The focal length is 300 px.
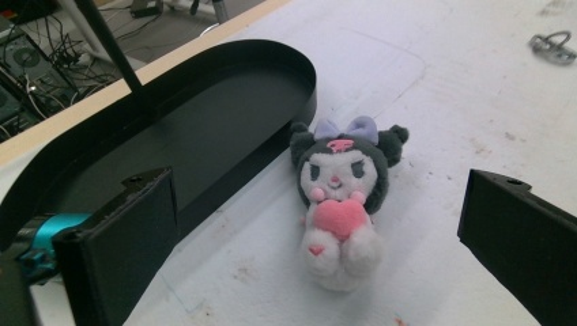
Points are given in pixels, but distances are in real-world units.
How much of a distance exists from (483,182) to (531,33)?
1.211 ft

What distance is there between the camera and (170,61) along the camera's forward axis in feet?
1.342

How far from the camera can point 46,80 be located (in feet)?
4.248

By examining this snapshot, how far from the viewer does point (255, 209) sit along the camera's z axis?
0.238 m

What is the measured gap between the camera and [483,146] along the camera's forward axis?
9.89 inches

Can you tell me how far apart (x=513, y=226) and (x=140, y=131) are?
31.5 cm

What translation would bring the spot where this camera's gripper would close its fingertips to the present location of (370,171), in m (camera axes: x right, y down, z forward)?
(0.042, -0.002, 0.073)

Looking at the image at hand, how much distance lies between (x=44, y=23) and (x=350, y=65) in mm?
2536

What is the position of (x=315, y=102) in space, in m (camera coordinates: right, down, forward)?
(0.025, -0.058, 0.283)

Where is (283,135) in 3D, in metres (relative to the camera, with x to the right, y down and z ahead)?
(-0.004, -0.024, 0.255)

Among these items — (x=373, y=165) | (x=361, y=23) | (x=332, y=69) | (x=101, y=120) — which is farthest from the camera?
(x=361, y=23)

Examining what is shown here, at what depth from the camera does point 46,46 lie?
176.7cm

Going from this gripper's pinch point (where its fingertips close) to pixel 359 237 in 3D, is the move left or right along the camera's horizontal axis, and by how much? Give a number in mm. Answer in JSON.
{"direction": "right", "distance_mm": 29}

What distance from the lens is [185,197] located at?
25.0 centimetres

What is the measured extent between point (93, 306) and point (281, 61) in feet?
1.036

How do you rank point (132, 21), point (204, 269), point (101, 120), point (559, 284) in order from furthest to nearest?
point (132, 21) > point (101, 120) > point (204, 269) > point (559, 284)

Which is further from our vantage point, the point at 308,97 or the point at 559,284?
the point at 308,97

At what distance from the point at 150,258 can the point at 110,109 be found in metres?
0.266

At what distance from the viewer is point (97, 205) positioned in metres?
0.253

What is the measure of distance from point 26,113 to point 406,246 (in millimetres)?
1489

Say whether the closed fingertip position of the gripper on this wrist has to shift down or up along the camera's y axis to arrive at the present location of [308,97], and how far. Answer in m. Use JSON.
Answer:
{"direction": "up", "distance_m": 0.076}

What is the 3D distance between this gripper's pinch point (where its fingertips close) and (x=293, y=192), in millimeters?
132

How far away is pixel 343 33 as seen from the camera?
0.377 meters

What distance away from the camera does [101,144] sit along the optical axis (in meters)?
0.294

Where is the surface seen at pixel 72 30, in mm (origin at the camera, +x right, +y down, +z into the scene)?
(-1374, -843, 1863)

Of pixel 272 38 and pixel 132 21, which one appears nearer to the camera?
pixel 272 38
